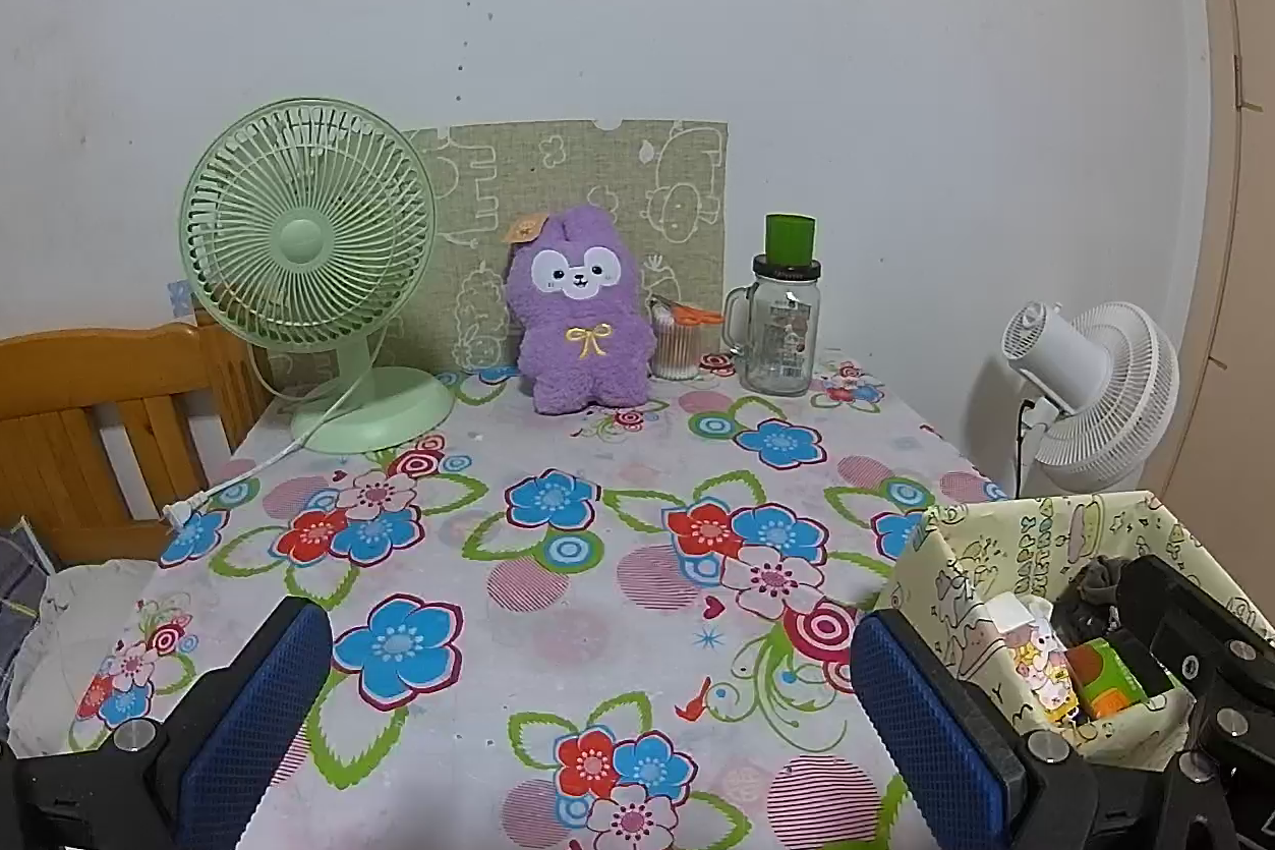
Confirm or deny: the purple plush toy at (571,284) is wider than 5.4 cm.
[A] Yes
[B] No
A
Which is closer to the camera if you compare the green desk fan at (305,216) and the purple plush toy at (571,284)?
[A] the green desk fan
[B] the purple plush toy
A
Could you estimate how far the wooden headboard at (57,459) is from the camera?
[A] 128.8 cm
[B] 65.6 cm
B
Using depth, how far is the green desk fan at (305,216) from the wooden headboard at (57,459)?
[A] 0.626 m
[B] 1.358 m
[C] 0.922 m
A
